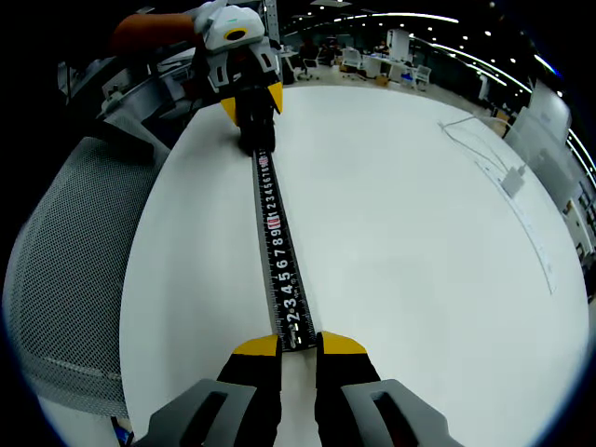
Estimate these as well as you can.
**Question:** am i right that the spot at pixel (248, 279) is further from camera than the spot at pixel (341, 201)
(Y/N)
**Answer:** N.

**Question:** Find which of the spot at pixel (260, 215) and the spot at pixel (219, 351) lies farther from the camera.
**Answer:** The spot at pixel (260, 215).

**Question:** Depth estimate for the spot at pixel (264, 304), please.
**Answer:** 5.3 inches.

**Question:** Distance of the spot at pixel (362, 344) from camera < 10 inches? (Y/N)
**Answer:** Y.

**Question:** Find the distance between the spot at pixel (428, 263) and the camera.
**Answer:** 5.8 inches.

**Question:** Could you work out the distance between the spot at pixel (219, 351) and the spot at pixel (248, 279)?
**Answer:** 2.4 inches.

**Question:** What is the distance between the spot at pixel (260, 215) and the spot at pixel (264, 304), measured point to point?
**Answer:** 3.1 inches.

